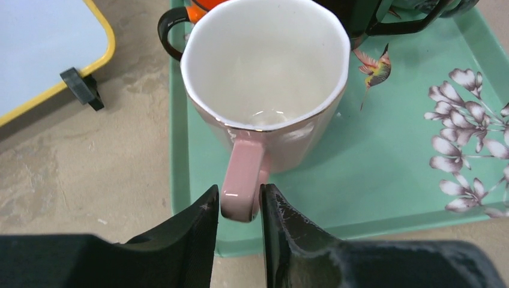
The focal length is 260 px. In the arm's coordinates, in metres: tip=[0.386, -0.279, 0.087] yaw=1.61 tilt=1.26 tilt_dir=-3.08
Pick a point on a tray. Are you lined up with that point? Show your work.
Tray: at (365, 186)
Going straight down, the gripper lands at: (244, 190)
Offset right in the image ~ 0.091 m
Offset up in the image ~ 0.019 m
Image right, in the arm's axes = (cos(yaw), sin(yaw)) = (cos(1.61), sin(1.61)) = (-0.039, 0.999)
Image up, in the arm's axes = (-sin(yaw), cos(yaw)) = (-0.999, -0.039)
Move = offset right * image right + offset up * image up = 0.091 * (-0.039, 0.999) + 0.019 * (-0.999, -0.039) = (-0.023, 0.090) m
Goal = tip + move = (0.386, -0.279) + (-0.023, 0.090) = (0.363, -0.189) m
Length of the move = sqrt((-0.023)**2 + 0.090**2) = 0.093 m
Lined up (within 0.02 m)? 0.093 >= 0.02, so no
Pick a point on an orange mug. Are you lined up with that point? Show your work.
Orange mug: at (180, 14)
Going straight down, the gripper lands at: (244, 190)
Offset right in the image ~ -0.050 m
Offset up in the image ~ 0.129 m
Image right, in the arm's axes = (cos(yaw), sin(yaw)) = (cos(1.61), sin(1.61)) = (-0.039, 0.999)
Image up, in the arm's axes = (-sin(yaw), cos(yaw)) = (-0.999, -0.039)
Move = offset right * image right + offset up * image up = -0.050 * (-0.039, 0.999) + 0.129 * (-0.999, -0.039) = (-0.127, -0.055) m
Goal = tip + move = (0.386, -0.279) + (-0.127, -0.055) = (0.259, -0.334) m
Length of the move = sqrt((-0.127)**2 + (-0.055)**2) = 0.138 m
Lined up (within 0.02 m)? 0.138 >= 0.02, so no
